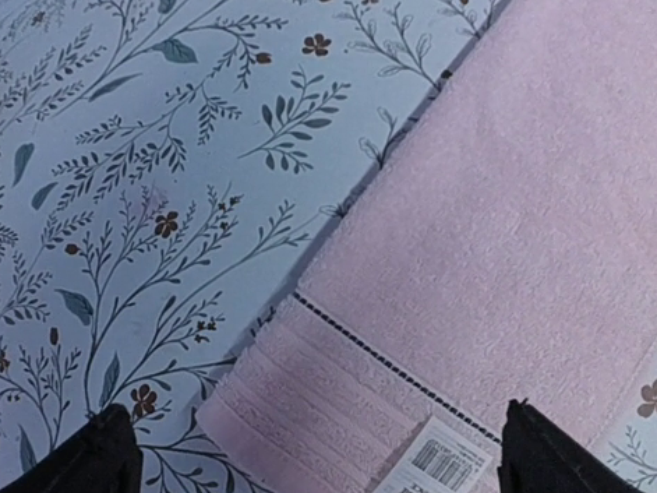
How far do I need to slide sideways to line up with the white label at <435, 474>?
[1] right: 4.7 centimeters
[2] left: 4.7 centimeters
1

aim check on the pink towel at <509, 260>, tolerance 3.6 centimeters
[1] Yes
[2] No
2

In the tool frame, where vertically is the white label at <435, 474> compared with the gripper's line of pointing?
[1] up: 8.6 centimeters
[2] down: 8.6 centimeters
2

